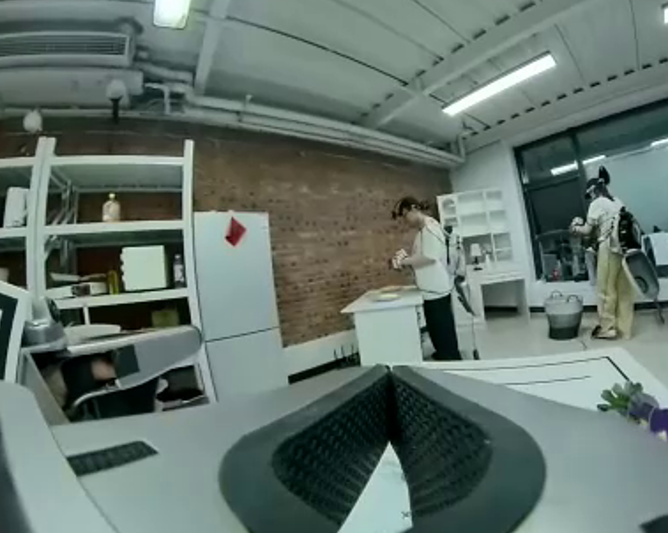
### Is the spot at pixel (456, 64) nearer the camera than the spot at pixel (218, 163), or is it the reverse?
the spot at pixel (456, 64)

### How far into the scene is the spot at pixel (147, 267), counting from the camera in feet?
5.1 ft

### Which is closest to the camera between the spot at pixel (257, 198) and the spot at pixel (204, 376)?
the spot at pixel (204, 376)

### What's the z-distance of the spot at pixel (601, 45) from the camera in feet?
3.9 ft

### Find the distance between the spot at pixel (218, 244) and the camera. Give it in feet.
5.8 ft

### How far off is the spot at pixel (456, 64) from the spot at pixel (601, 45) in feet?
5.2 ft

